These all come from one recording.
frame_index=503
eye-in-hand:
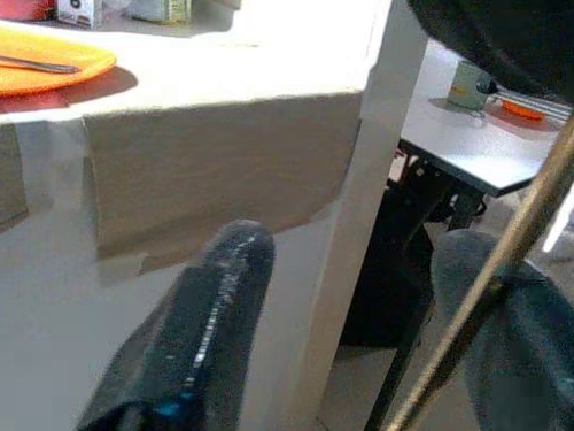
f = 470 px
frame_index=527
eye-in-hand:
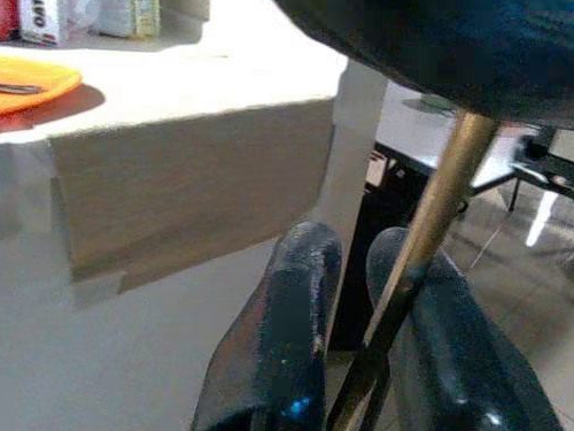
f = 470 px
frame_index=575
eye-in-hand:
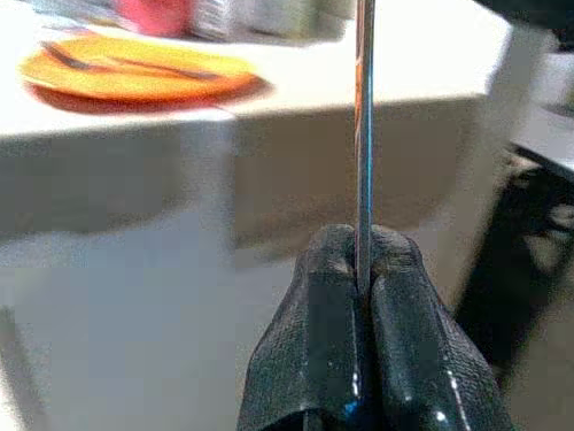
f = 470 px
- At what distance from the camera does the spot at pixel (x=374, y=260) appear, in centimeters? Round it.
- ~8 centimetres
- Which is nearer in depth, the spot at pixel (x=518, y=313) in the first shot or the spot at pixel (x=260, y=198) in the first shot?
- the spot at pixel (x=518, y=313) in the first shot
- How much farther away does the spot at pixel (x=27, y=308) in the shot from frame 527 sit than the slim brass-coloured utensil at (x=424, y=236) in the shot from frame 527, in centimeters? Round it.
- ~36 centimetres
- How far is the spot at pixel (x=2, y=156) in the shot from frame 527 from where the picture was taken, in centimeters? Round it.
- ~34 centimetres
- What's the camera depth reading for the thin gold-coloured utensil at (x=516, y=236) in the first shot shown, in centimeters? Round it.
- ~7 centimetres
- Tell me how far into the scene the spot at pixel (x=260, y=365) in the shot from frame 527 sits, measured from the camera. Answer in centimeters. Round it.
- ~6 centimetres
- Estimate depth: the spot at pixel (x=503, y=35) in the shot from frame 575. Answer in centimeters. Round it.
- ~53 centimetres
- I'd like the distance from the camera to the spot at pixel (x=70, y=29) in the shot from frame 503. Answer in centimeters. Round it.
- ~59 centimetres
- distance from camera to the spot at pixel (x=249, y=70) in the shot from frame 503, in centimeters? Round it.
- ~54 centimetres
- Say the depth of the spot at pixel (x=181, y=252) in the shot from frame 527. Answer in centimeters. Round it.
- ~51 centimetres
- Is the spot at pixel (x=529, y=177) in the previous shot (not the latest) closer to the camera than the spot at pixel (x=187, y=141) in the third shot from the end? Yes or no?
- yes
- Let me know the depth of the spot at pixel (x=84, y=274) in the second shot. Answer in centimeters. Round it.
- ~45 centimetres
